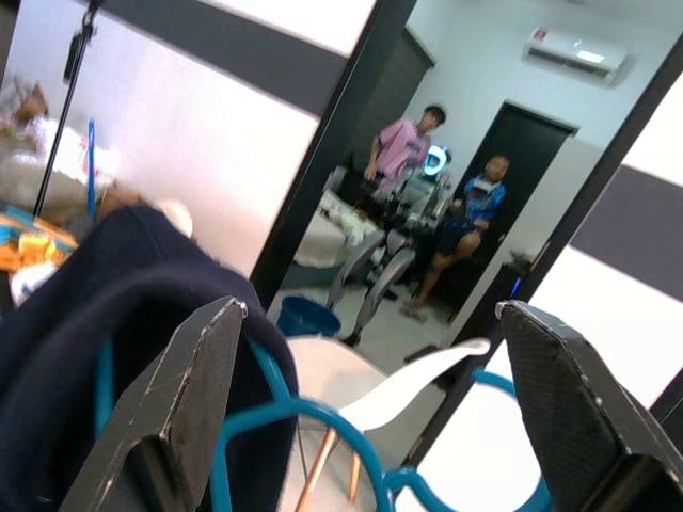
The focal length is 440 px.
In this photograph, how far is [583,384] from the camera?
0.245ft

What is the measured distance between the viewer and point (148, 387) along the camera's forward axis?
2.84 inches

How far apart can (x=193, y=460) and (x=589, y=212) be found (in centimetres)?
113.5

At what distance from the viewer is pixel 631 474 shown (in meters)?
0.07

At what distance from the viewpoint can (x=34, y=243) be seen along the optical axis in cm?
76.3

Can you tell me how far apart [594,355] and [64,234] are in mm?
965

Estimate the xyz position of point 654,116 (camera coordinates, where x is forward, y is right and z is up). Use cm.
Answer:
(97.0, 69.3, 30.6)

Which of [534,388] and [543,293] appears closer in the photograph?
[534,388]

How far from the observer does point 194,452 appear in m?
0.08

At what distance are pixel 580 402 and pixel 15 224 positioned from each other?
0.96 meters

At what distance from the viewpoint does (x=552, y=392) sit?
0.271ft

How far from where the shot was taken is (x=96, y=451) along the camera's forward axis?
66mm

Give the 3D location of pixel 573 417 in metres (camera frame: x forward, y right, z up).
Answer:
(0.076, 0.040, -0.029)

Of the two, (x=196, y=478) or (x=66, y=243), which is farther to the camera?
(x=66, y=243)

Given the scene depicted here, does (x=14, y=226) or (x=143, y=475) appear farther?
(x=14, y=226)

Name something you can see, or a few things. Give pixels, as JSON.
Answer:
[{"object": "navy cloth", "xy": [97, 277]}]

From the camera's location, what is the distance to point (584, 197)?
1040 mm

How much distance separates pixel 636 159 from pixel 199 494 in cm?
116.9
